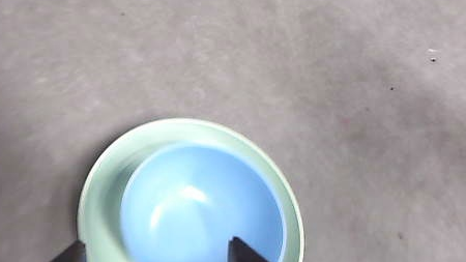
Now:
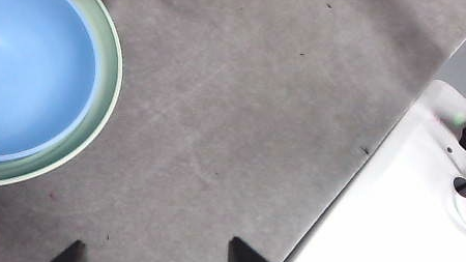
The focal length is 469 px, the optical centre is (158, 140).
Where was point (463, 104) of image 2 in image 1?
out of view
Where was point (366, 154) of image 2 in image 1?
out of view
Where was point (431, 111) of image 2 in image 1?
out of view
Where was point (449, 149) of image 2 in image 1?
out of view
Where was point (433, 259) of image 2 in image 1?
out of view
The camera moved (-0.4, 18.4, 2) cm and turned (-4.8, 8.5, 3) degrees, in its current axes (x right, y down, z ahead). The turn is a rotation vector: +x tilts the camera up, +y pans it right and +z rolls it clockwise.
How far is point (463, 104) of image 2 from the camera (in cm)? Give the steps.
In image 1: out of view, so can't triangulate
Estimated depth ≈ 49.3 cm
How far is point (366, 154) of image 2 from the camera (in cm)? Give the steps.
In image 1: out of view, so can't triangulate
Estimated depth ≈ 42.2 cm
